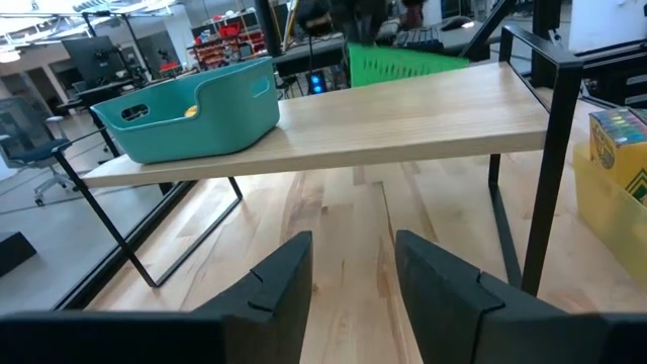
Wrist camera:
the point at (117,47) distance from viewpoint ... 119 inches
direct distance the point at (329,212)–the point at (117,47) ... 138 inches
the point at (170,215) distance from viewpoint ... 21 inches
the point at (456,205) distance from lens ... 15 inches
